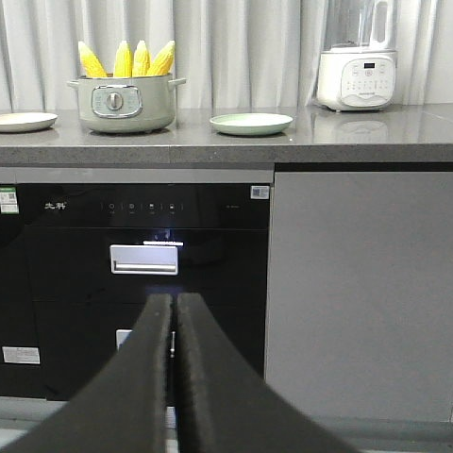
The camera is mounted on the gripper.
- Range to the white blender at (357, 70)? Measure in millimetres.
= 1309
- From this photo, how wide is the pot at (115, 104)? Measure in millimetres.
= 124
- Find the distance between the corn at (91, 61) and the camera. Measure in millimetres.
= 1178
- Please tell me the depth of the pot at (115, 104) as seen from the camera. Measure in millimetres.
= 1077
- Determine the length of the pot at (115, 104). Measure in millimetres.
= 236
